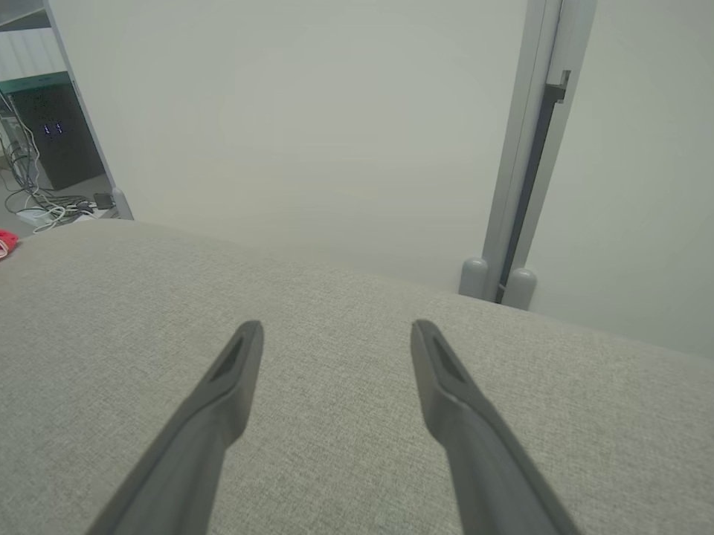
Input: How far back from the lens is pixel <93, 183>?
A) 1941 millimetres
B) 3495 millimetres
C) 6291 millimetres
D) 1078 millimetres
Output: A
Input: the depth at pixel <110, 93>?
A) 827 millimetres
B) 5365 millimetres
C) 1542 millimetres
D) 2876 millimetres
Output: A
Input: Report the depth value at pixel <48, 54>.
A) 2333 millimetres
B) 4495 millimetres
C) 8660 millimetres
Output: A
